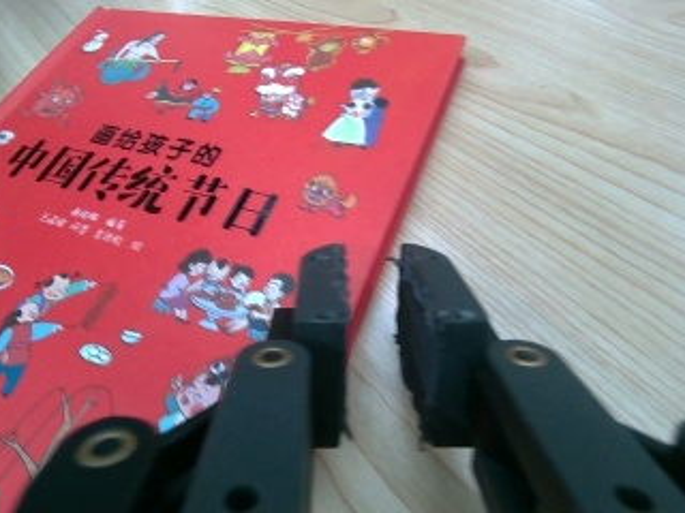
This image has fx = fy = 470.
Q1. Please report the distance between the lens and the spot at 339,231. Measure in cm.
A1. approximately 12.7 cm

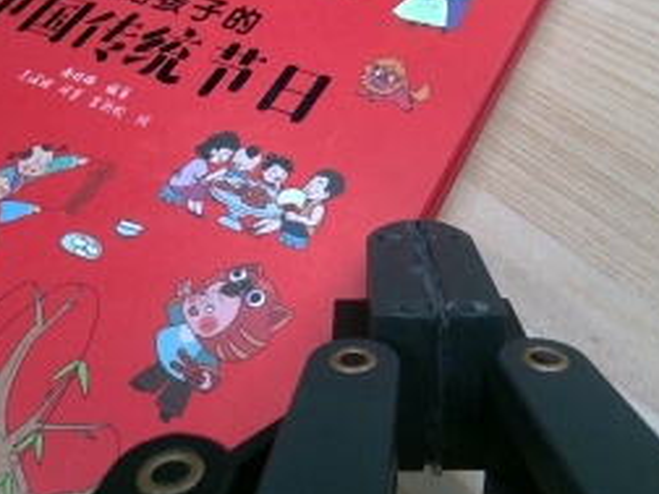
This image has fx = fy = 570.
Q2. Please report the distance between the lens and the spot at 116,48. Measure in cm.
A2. approximately 14.8 cm

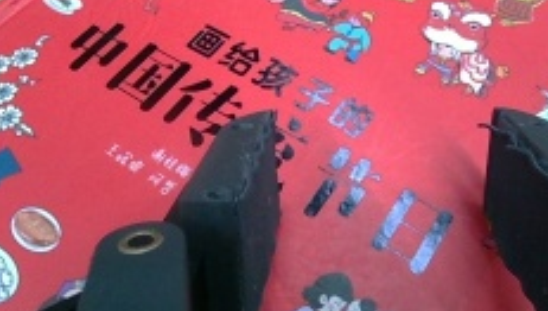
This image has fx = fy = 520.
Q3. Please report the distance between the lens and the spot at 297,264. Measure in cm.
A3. approximately 10.7 cm

